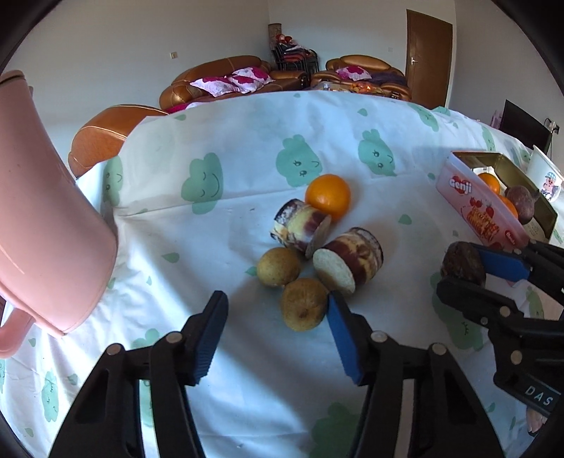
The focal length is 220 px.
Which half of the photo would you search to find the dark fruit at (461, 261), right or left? right
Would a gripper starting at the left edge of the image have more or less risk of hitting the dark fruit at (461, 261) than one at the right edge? less
